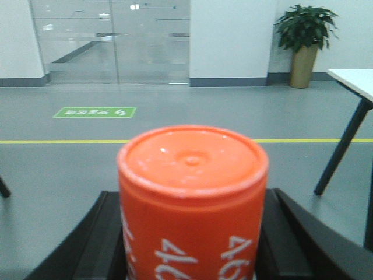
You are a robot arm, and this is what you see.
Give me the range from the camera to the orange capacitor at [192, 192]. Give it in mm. about 71 millimetres
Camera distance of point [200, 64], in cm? about 349.3 centimetres
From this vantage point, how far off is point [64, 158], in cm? about 206.0 centimetres
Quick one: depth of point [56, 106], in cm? about 304.0 centimetres
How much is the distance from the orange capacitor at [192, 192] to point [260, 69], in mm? about 3649 millimetres
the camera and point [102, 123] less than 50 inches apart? no
